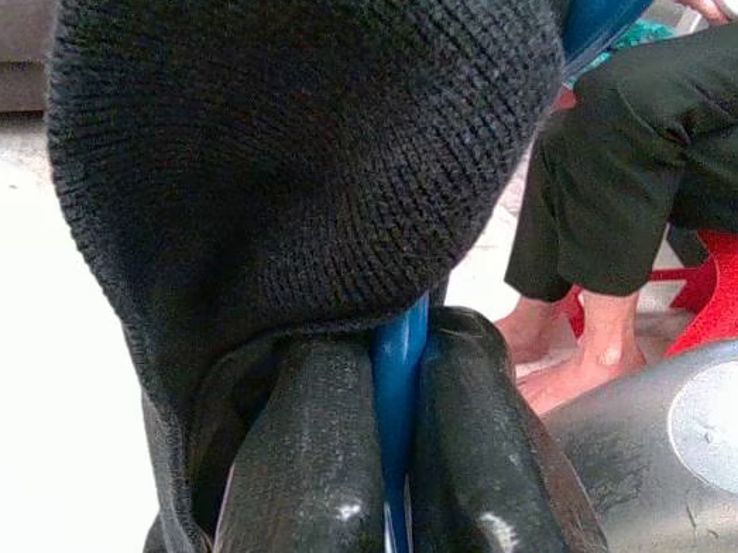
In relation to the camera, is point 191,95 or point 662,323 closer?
point 191,95

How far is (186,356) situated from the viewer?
0.091 m

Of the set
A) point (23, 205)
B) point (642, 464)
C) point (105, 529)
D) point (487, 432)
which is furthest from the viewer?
point (23, 205)

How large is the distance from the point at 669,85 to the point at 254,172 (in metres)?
0.673

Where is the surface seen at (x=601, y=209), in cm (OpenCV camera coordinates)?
(28.6, -8.1, 71.6)

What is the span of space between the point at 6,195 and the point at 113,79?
3.910 feet

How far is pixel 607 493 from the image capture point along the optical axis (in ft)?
0.833

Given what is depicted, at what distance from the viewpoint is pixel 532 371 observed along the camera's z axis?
3.114 feet

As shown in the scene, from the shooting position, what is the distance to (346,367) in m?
0.071

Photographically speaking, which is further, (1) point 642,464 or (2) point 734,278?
(2) point 734,278

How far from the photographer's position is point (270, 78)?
6.6 centimetres

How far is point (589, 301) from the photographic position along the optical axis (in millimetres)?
805

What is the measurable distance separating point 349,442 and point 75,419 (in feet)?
2.878

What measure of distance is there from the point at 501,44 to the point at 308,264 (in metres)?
0.035

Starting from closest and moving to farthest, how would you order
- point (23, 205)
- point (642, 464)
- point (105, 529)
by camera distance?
point (642, 464) → point (105, 529) → point (23, 205)

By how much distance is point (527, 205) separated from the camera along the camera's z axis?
0.842m

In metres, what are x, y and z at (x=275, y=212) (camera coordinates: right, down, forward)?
(-0.013, -0.009, 0.079)

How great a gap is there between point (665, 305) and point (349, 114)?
1.192 meters

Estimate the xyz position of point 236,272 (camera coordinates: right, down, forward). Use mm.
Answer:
(-20, 0, 84)

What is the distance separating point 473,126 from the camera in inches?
2.51

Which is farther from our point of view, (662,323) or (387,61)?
(662,323)

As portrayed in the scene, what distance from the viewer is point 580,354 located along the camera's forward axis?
0.866 meters
